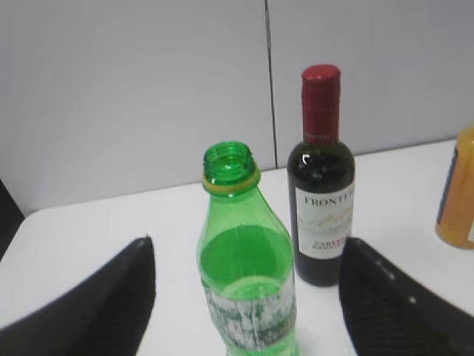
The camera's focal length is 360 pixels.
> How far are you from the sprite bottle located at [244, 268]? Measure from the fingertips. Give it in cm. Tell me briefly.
9.9 cm in a straight line.
